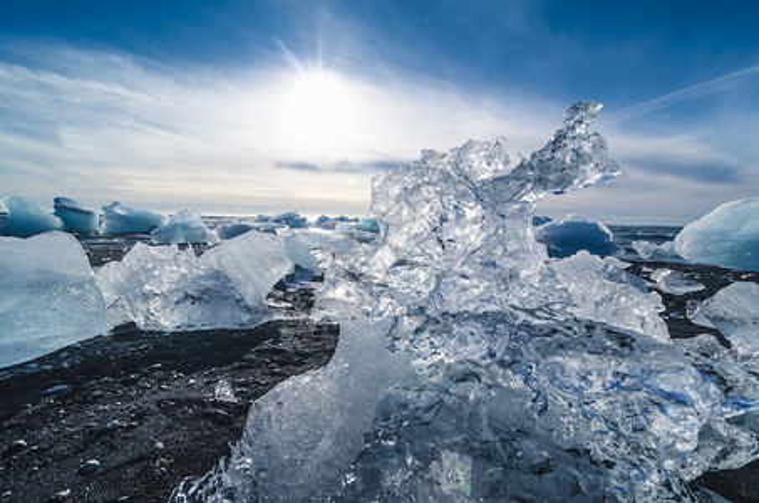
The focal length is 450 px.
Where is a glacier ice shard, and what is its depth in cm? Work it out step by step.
Pixel: (195, 284)
Edge pixels: (104, 295), (290, 267)
Apparent size = √((290 - 104)² + (295 - 267)²) = 188 px
Real size ≈ 97.5 cm
Depth = focal length × real size / apparent size = 450 × 97.5 / 188 = 233.4 cm
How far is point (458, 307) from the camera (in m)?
1.590
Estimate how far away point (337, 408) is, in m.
1.463
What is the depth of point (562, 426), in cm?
140.6
